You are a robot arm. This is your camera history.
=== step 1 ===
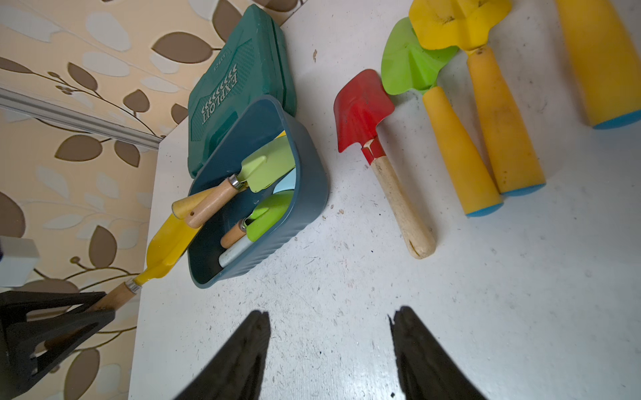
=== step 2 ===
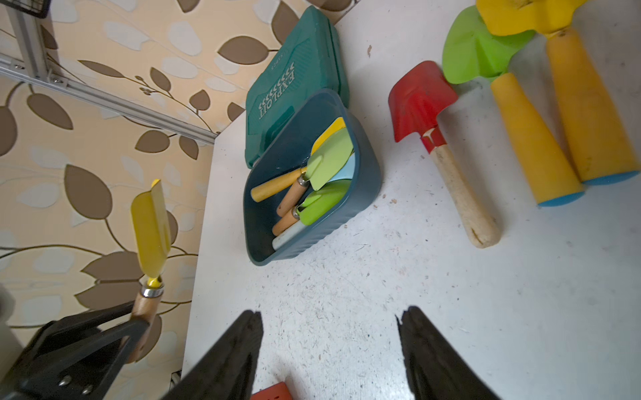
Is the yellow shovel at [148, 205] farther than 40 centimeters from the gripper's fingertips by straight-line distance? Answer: No.
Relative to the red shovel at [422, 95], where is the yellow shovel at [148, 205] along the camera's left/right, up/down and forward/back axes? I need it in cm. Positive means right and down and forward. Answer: [-28.8, 10.7, 0.7]
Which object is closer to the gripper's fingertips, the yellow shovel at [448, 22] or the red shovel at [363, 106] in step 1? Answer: red shovel
